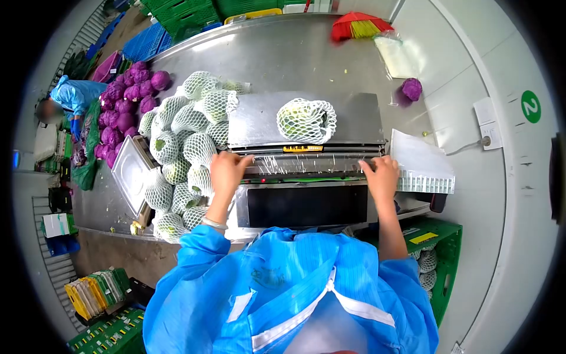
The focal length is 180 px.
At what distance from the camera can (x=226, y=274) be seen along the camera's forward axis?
0.767 feet

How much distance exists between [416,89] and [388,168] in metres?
0.52

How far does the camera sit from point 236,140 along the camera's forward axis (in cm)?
52.4

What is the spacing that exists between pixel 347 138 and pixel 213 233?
44.4 centimetres

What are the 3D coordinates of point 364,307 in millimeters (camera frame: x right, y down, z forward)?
(82, 135, 141)

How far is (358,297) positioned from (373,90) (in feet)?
2.71

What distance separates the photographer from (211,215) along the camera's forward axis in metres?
0.40

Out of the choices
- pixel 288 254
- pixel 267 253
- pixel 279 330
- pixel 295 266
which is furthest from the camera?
pixel 267 253

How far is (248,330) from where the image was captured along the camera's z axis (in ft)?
0.39

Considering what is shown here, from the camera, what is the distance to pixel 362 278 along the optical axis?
7.07 inches

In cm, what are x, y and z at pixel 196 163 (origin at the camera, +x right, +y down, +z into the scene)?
(-31.1, -5.3, 56.6)

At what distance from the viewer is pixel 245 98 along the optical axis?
53.0 centimetres

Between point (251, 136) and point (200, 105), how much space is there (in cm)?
22.8

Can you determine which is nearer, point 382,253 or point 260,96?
point 382,253

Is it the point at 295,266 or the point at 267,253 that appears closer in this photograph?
the point at 295,266

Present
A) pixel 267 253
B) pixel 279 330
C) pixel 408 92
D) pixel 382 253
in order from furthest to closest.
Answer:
pixel 408 92 > pixel 382 253 > pixel 267 253 > pixel 279 330

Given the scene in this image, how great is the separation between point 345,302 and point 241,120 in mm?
525

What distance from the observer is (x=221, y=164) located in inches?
17.56

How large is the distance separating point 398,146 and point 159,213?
1021 millimetres

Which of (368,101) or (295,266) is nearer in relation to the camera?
(295,266)

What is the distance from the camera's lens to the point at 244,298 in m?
0.17

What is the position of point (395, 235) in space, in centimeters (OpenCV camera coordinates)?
(26.0, 13.7, 36.3)

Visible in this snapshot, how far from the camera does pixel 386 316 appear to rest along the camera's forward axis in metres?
0.13
